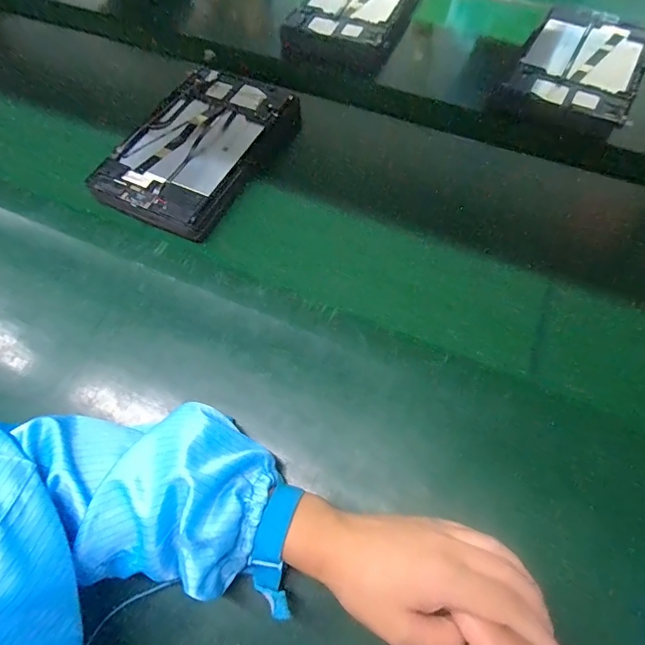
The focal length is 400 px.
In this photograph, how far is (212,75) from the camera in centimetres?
53.3

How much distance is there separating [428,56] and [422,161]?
55.3 centimetres

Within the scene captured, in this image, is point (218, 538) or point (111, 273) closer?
point (218, 538)

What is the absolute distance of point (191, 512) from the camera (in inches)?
9.49

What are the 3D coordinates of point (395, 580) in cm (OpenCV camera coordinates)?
(4.4, 15.8, 24.4)

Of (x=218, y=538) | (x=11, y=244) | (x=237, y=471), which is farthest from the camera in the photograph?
(x=11, y=244)

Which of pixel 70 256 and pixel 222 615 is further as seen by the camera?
pixel 70 256

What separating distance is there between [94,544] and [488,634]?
0.246 m

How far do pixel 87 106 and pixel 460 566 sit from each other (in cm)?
117.9

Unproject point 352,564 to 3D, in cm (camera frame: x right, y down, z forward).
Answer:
(1.9, 15.5, 25.6)

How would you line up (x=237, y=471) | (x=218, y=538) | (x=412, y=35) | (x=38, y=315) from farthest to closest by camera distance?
1. (x=412, y=35)
2. (x=38, y=315)
3. (x=237, y=471)
4. (x=218, y=538)

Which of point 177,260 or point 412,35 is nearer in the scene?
point 177,260

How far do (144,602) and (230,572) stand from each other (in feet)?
0.265

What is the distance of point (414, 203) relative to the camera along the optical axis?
0.539m

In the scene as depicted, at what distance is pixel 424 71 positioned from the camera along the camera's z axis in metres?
0.933

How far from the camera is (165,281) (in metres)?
0.410

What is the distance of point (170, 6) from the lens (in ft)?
2.967

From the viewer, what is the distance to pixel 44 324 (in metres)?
0.399

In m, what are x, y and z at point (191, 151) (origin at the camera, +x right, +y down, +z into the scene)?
(-0.154, -0.201, 0.465)

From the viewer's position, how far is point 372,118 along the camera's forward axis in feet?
1.809

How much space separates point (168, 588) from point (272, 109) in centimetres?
50.9

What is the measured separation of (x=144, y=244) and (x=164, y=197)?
5.7 cm

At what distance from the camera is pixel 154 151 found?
0.479 m
